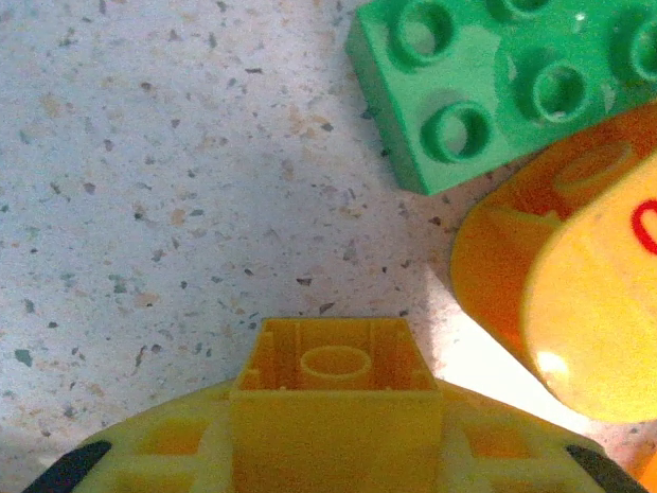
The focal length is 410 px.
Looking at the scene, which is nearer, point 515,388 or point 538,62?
point 538,62

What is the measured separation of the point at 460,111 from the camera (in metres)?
0.065

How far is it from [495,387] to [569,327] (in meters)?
0.033

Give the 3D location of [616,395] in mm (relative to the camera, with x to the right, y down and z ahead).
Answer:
(52, 27, 73)

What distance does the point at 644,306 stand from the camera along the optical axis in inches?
2.76

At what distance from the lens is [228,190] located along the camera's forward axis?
85mm

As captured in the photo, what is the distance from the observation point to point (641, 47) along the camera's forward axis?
0.066 metres

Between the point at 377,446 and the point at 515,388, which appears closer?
the point at 377,446

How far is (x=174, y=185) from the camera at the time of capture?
8.4 centimetres

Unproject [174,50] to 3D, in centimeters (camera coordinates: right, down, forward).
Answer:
(-3.0, -3.8, 7.9)

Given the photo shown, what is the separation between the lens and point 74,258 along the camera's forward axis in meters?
0.086

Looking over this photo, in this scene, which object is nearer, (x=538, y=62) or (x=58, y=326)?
(x=538, y=62)

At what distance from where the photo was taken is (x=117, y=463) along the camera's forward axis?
0.187ft

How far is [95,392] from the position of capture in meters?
0.092

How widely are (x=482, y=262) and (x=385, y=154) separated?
29 millimetres

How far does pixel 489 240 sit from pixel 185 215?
6.2 centimetres
